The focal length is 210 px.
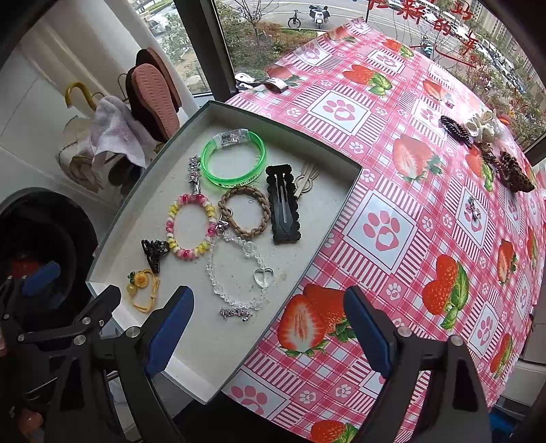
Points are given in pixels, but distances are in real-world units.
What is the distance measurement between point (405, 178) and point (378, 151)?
0.049 m

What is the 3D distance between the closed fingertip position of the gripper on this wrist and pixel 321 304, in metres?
0.097

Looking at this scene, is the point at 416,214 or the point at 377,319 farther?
the point at 416,214

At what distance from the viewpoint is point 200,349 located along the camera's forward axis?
0.197m

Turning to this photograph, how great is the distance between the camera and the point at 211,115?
24.8 cm

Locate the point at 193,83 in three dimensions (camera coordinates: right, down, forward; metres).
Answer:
(-0.666, -1.344, 1.451)

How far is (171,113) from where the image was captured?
1.426 feet

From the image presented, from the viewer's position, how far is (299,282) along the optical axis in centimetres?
17.3

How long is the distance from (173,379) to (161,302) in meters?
0.090

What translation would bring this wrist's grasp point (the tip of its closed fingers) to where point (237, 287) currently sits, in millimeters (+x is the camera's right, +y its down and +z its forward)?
(-31, 19, 79)

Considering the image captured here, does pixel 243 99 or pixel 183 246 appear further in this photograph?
pixel 243 99

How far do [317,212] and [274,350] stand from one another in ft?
0.505

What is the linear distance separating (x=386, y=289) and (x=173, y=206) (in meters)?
0.259

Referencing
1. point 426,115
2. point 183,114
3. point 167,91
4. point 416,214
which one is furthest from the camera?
point 183,114

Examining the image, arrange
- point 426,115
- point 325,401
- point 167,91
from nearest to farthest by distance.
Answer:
point 325,401 → point 426,115 → point 167,91

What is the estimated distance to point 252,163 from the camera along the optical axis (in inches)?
9.33

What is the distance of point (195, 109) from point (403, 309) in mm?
799

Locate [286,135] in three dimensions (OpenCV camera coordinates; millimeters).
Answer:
(21, -111, 221)

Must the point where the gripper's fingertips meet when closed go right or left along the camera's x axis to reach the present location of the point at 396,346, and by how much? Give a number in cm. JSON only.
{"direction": "right", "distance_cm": 4.8}

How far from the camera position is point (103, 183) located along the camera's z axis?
0.509 metres

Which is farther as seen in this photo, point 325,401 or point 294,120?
point 294,120

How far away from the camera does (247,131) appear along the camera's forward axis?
23.0 centimetres

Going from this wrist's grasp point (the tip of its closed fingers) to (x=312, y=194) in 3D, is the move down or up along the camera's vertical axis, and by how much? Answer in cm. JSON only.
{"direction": "up", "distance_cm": 7.9}

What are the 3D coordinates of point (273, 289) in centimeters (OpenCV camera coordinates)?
(0.6, 5.7, 20.5)

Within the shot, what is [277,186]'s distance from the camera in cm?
21.8

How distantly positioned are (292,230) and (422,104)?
343 mm

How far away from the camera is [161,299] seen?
8.33 inches
